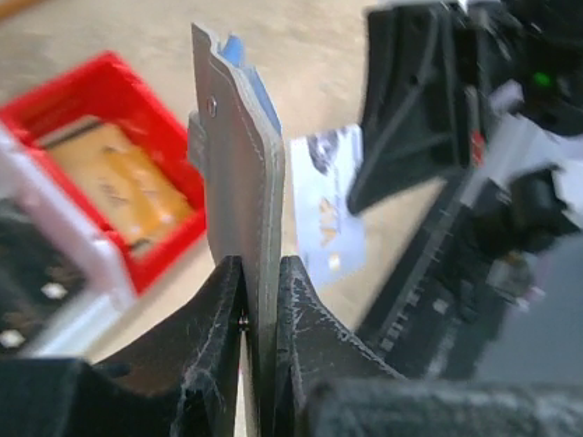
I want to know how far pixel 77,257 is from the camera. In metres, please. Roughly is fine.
0.44 metres.
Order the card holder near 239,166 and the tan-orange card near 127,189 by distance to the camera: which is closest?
The card holder.
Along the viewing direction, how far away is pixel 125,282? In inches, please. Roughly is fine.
17 inches.
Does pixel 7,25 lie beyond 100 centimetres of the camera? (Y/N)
N.
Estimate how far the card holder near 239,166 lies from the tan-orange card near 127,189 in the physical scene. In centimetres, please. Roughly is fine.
40 centimetres.
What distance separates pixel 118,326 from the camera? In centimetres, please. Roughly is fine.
47 centimetres.
